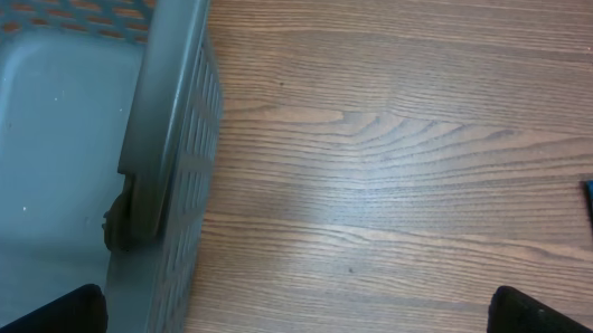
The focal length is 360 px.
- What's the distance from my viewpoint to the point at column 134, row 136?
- 0.150 metres
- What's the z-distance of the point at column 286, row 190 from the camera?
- 0.393 metres
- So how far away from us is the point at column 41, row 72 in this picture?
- 0.387 metres
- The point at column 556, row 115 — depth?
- 0.406 metres
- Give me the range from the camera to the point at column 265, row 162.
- 0.394 metres
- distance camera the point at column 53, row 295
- 0.374 metres
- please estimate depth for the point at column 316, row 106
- 0.400 metres
